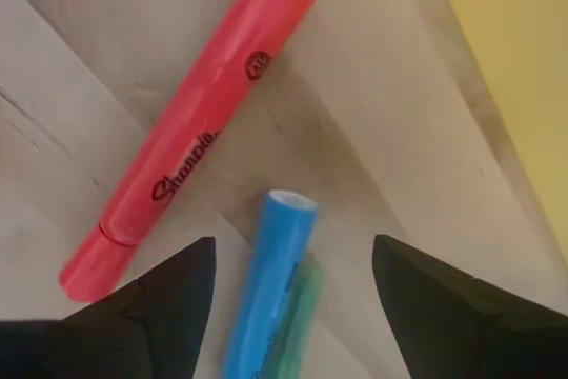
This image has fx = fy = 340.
**Question:** To centre the red marker located at (188, 153) in a zoomed-in view, which direction should the image itself be dragged, left or right?
**Answer:** Right

**Question:** After applying np.flipud to the image, which would appear higher, the red marker located at (188, 153) or the blue marker located at (269, 278)?
**Answer:** The blue marker

**Question:** If you read the image row by row starting at the top edge, which of the red marker located at (188, 153) or the blue marker located at (269, 278) comes up first?
**Answer:** The red marker

